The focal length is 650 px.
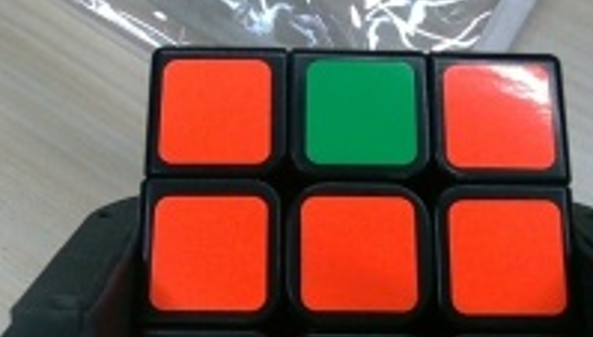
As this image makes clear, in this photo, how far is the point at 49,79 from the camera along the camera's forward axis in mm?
217

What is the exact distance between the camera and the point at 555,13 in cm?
22.7

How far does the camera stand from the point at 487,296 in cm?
7.3

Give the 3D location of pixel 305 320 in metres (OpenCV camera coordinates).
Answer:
(0.001, 0.017, 0.072)

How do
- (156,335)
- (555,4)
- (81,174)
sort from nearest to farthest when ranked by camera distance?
(156,335) < (81,174) < (555,4)

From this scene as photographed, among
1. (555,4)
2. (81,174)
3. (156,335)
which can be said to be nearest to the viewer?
(156,335)

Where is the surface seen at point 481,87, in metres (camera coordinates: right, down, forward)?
(0.022, -0.010, 0.080)

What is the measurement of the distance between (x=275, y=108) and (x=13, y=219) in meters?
0.153

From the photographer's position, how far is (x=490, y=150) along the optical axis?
0.255ft

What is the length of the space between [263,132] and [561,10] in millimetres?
185

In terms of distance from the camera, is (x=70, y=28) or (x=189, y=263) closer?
(x=189, y=263)

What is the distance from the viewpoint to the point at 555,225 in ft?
0.251

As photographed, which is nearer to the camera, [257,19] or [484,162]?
[484,162]

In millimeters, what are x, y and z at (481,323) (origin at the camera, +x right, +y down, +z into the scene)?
(21, 18, 73)

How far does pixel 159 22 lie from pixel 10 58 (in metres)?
0.052

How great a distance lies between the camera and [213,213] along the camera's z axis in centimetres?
7.5

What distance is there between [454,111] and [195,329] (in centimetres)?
4.0

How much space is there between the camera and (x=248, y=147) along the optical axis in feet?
0.252

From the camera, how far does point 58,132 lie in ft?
0.693

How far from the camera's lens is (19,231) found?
200 mm

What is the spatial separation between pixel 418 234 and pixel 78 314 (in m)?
0.038

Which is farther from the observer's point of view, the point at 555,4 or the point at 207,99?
the point at 555,4

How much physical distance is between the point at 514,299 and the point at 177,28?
0.175m
